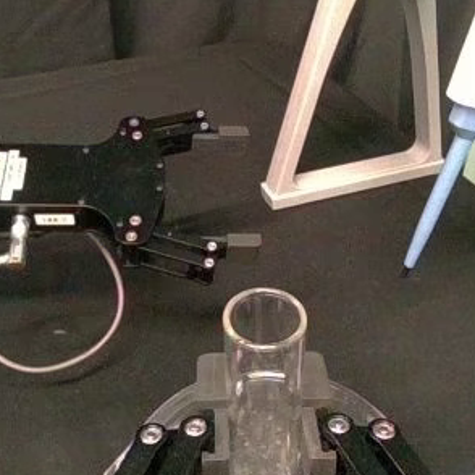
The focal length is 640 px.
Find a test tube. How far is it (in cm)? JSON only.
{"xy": [265, 319], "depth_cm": 14.7}
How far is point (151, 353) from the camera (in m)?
0.389
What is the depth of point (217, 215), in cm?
50.7
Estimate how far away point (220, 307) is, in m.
0.420
